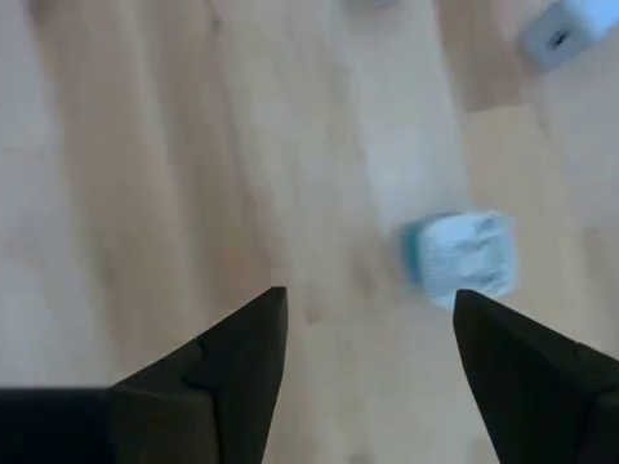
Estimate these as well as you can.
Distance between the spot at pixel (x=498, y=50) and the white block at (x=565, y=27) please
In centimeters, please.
About 3.0 centimeters
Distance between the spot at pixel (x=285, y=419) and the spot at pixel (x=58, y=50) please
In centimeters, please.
About 19.5 centimeters
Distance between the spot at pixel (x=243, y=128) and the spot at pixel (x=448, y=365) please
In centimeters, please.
About 14.4 centimeters
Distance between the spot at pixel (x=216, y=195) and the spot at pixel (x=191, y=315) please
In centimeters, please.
About 5.6 centimeters
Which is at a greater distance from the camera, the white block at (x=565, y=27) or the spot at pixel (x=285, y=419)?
The spot at pixel (x=285, y=419)
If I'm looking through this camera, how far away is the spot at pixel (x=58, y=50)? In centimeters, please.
About 19.3 centimeters
